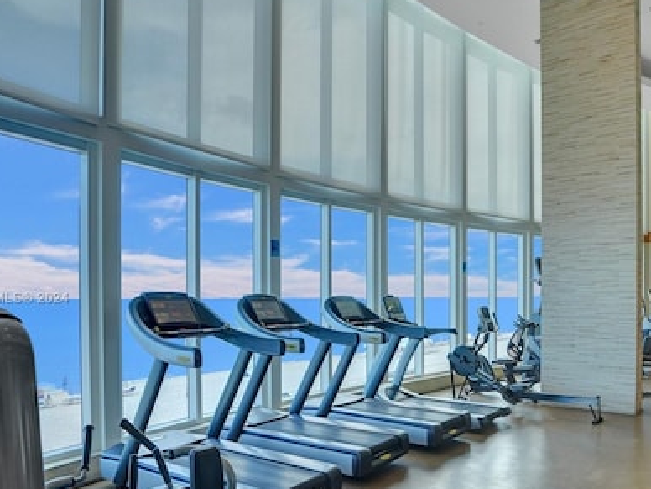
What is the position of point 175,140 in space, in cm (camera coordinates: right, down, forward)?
(-140, -97, 566)

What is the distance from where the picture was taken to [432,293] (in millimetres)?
9172

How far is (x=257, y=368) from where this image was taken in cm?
457

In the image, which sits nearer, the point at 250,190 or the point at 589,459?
the point at 589,459

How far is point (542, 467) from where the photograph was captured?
455 centimetres

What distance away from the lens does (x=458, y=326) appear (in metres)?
9.38

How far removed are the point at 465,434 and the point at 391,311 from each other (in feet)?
5.53

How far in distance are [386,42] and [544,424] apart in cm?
583

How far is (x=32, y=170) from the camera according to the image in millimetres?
4870

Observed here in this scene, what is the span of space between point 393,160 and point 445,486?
5276 millimetres

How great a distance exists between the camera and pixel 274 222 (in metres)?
6.58

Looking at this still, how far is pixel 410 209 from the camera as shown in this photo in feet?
28.4

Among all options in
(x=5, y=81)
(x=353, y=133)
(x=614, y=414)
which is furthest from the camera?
(x=353, y=133)

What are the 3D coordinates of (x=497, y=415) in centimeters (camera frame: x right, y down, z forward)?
(201, 199, 614)

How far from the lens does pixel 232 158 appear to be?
6196mm

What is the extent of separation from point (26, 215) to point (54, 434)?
5.90ft

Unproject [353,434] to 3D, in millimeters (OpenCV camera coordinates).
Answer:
(261, 1748, 4977)

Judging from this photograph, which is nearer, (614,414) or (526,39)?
(614,414)

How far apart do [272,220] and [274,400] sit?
212cm

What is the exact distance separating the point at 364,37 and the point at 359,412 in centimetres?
522

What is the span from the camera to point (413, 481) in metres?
4.42

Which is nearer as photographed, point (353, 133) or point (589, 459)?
point (589, 459)

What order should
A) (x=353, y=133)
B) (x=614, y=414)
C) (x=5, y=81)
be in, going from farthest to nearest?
(x=353, y=133) > (x=614, y=414) > (x=5, y=81)
